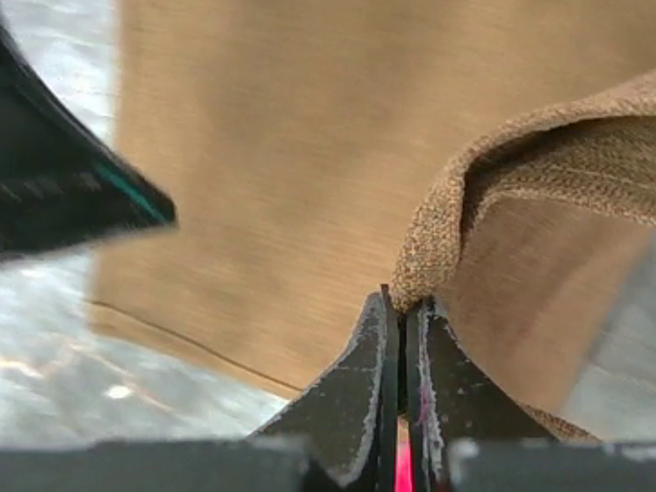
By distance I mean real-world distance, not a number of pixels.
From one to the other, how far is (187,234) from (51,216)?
0.14 m

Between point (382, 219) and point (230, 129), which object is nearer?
point (382, 219)

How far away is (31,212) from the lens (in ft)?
0.84

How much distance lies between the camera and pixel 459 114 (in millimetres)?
323

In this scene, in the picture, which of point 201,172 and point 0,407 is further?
point 0,407

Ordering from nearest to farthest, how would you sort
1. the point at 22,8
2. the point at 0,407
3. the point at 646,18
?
the point at 646,18
the point at 22,8
the point at 0,407

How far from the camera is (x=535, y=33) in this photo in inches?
11.89

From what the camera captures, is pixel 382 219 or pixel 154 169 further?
pixel 154 169

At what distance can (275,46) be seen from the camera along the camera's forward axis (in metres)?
0.36

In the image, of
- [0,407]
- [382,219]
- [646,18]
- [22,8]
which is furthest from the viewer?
[0,407]

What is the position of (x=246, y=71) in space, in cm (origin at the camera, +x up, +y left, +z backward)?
(9.1, 4.2, -37.4)

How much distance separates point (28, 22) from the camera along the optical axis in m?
0.45

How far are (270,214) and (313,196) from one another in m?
0.03

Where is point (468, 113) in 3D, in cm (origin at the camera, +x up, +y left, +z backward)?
(6.2, -6.5, -32.0)

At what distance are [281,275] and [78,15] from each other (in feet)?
0.66

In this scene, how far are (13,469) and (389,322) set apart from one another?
9.4 centimetres

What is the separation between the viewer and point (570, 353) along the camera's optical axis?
0.30 metres

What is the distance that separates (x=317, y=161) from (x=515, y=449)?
0.33 meters

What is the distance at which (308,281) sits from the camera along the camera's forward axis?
1.204 ft

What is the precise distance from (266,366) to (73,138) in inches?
6.49

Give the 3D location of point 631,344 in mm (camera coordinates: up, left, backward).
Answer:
(-43, -131, -295)

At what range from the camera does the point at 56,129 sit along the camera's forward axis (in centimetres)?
26.1

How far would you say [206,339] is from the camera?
0.40 metres
